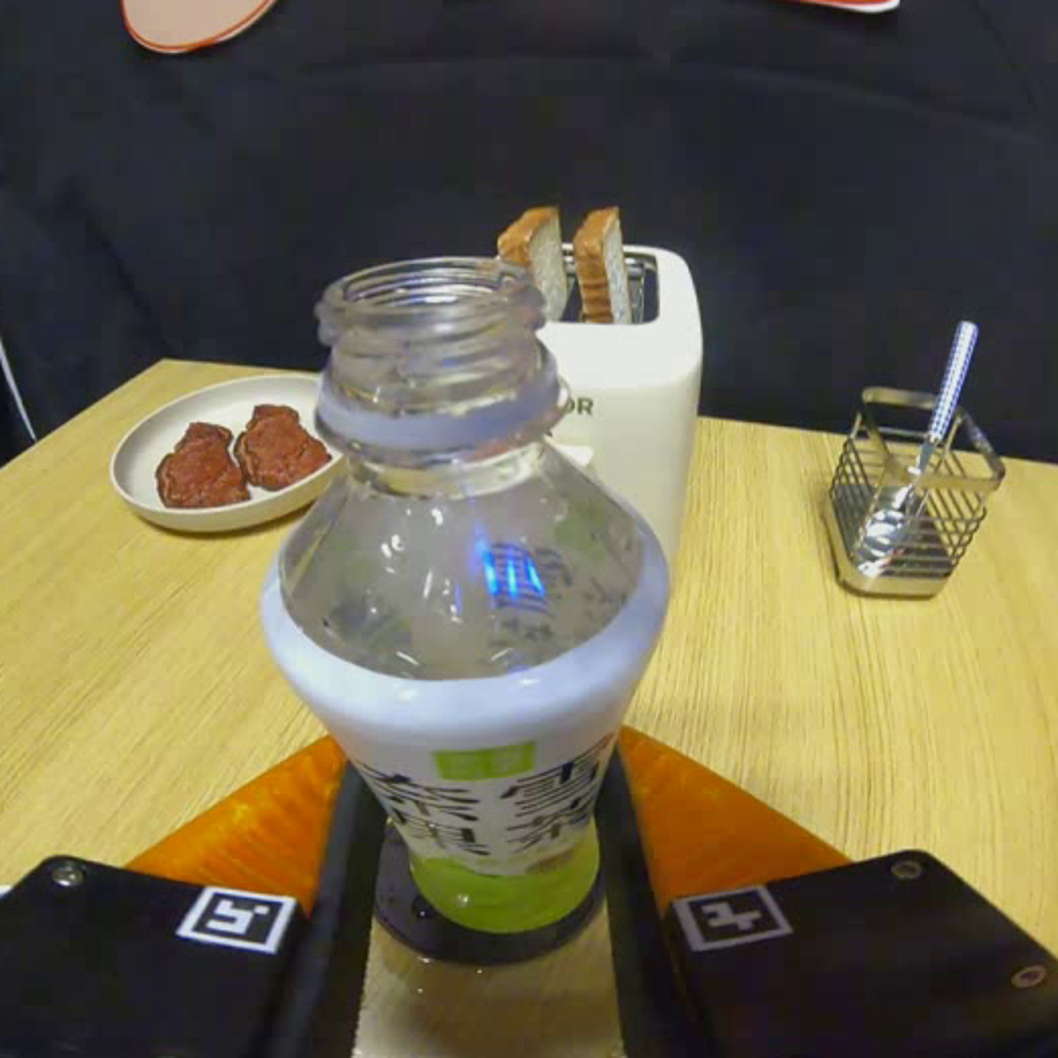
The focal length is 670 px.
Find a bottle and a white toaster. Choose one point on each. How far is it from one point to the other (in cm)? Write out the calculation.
Bottle: pixel (461, 591), depth ~ 7.9 cm
White toaster: pixel (624, 362), depth ~ 24.9 cm
Offset in the image plane ~ 8.2 cm
Depth offset = 24.9 - 7.9 = 17.0 cm
Straight-line distance = sqrt(offset in the image plane**2 + depth offset**2) = sqrt(8.2**2 + 17.0**2) = 18.9 cm
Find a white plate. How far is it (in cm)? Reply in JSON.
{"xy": [218, 403], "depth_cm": 49.6}
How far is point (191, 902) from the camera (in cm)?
6.6
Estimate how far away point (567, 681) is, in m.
0.078
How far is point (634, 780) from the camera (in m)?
0.118
